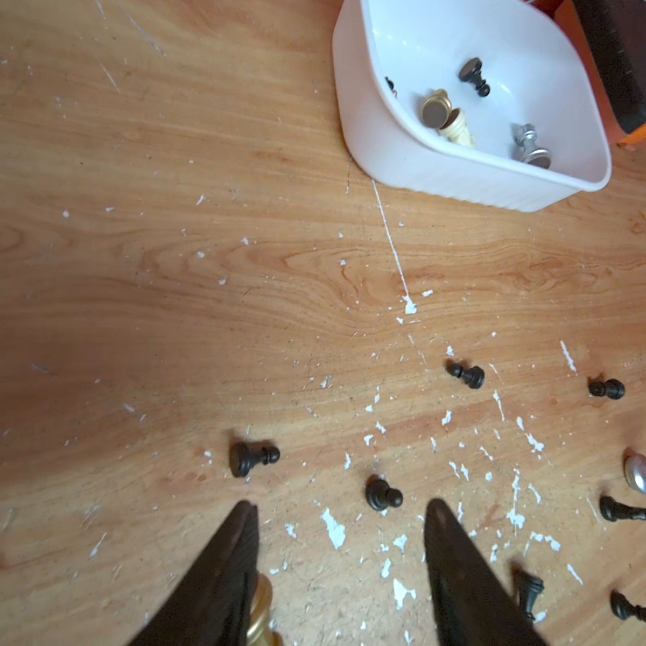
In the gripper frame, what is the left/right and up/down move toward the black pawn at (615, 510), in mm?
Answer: Right 222mm; down 176mm.
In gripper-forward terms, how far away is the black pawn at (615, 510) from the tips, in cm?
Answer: Approximately 13.0cm.
